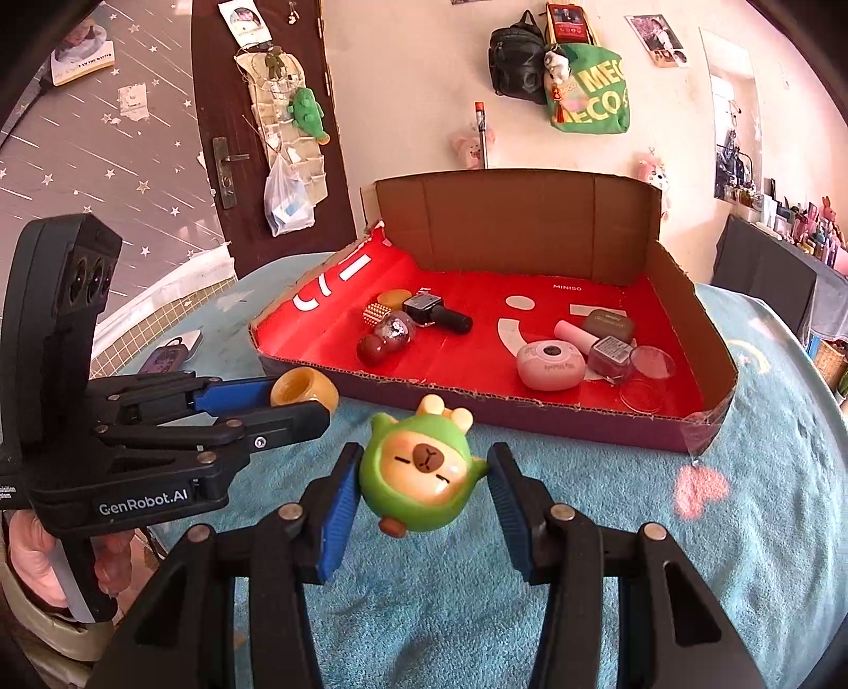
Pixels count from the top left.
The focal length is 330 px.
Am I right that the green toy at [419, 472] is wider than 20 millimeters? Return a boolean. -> True
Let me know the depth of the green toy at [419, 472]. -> 10 centimeters.
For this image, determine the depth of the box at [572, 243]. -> 34 centimeters.
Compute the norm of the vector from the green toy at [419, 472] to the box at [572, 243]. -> 35 centimeters.
